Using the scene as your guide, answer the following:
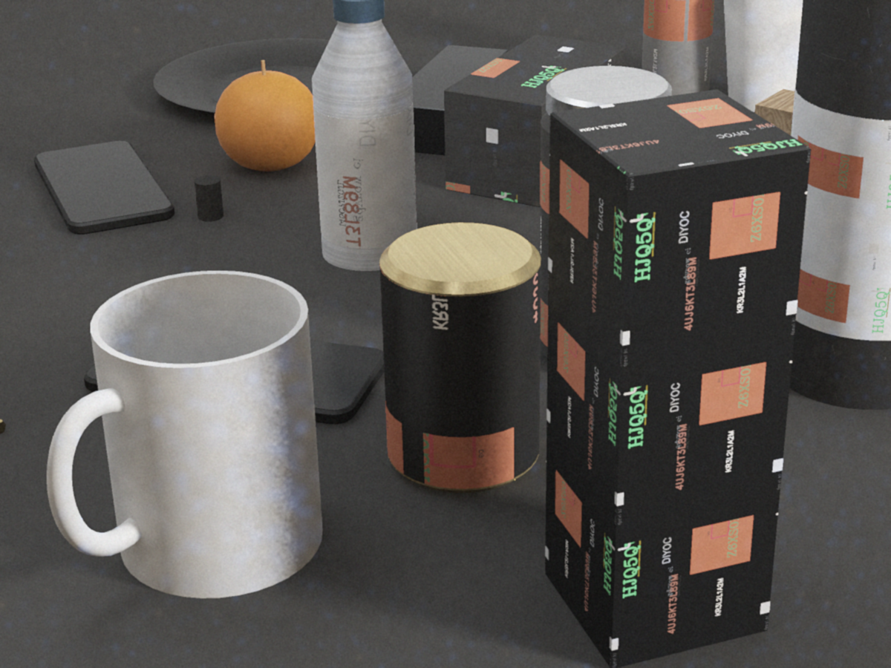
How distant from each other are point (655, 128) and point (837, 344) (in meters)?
0.267

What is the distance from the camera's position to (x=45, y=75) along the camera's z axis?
52.41 inches

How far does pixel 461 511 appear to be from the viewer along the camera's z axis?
2.420 ft

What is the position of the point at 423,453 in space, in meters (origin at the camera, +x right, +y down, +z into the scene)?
(-0.010, 0.056, 0.742)

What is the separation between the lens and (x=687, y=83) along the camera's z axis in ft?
4.016

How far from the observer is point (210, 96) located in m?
1.262

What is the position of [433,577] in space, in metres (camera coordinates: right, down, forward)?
(-0.005, 0.106, 0.692)

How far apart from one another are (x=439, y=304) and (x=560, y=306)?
9.7cm

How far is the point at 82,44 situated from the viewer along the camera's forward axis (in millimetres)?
1409

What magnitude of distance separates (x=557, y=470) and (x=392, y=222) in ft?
1.124

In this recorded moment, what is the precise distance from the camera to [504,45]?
138.0 centimetres

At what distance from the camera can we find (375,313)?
0.922m

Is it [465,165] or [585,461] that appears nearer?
[585,461]

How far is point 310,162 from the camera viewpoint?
1139 millimetres

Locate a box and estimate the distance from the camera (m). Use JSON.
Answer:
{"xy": [669, 367], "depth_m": 0.578}

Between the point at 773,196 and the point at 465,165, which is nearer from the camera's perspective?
the point at 773,196

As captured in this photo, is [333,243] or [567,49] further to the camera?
[567,49]

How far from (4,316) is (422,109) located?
1.152 feet
